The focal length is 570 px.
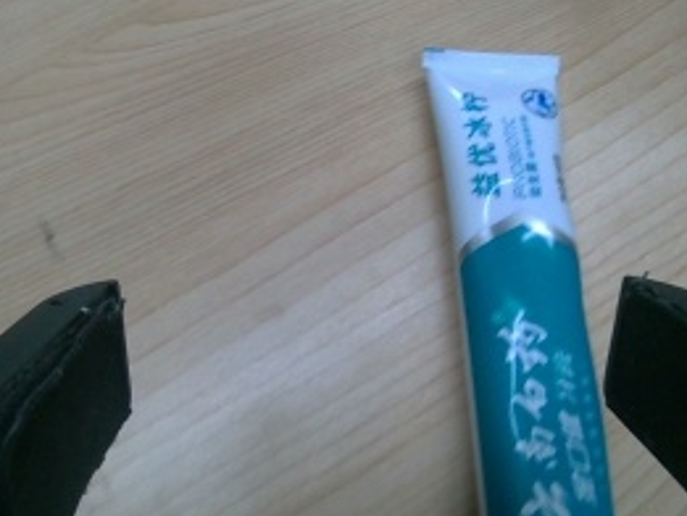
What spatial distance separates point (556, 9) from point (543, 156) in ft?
0.24

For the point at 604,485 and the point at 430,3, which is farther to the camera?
the point at 430,3

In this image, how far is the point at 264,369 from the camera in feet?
0.56

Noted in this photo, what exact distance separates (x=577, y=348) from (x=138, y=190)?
144 mm

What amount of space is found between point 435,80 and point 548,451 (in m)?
0.12

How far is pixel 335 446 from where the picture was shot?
0.16 m

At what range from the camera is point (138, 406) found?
16.7 centimetres

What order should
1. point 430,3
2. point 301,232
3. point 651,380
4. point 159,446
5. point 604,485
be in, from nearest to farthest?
point 651,380 → point 604,485 → point 159,446 → point 301,232 → point 430,3

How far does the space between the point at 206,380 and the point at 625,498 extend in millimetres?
122

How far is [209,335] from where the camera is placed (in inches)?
6.86

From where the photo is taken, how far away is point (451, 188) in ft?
0.57

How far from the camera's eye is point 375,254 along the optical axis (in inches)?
7.19

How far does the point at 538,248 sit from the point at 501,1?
0.351ft

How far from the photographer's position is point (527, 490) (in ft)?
0.45

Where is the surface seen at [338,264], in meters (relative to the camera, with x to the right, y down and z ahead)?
(-0.002, 0.002, 0.182)

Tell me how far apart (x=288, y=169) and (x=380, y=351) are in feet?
0.22

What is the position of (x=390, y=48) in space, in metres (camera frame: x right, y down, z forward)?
(0.017, -0.075, 0.209)

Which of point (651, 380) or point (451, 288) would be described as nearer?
point (651, 380)

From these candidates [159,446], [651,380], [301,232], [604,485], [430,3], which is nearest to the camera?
[651,380]

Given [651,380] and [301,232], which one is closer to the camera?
[651,380]

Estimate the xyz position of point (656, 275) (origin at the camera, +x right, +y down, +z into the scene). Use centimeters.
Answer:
(9.5, 0.5, 17.9)

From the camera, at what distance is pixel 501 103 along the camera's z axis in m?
0.18

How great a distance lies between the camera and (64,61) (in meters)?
0.21
